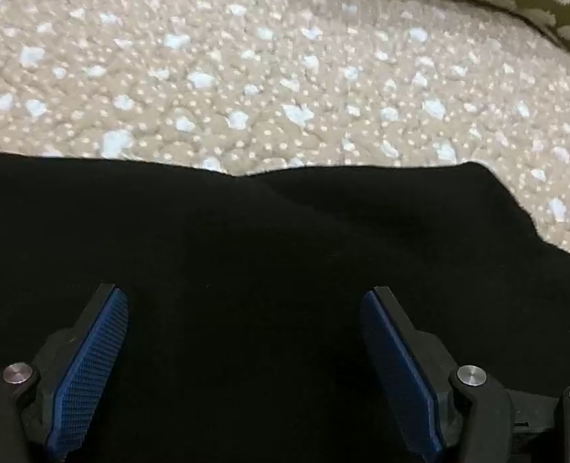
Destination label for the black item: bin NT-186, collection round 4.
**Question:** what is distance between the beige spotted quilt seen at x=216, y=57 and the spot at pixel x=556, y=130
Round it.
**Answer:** 10 inches

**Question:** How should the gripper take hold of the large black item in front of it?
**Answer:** Gently pinch a raised fold.

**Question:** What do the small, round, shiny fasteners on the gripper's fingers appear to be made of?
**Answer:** They appear to be made of silver-coloured metal.

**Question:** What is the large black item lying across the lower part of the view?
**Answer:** It is a piece of black fabric.

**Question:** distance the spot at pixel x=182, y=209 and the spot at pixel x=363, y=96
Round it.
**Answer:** 6 inches

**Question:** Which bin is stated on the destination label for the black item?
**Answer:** The label states bin NT-186.

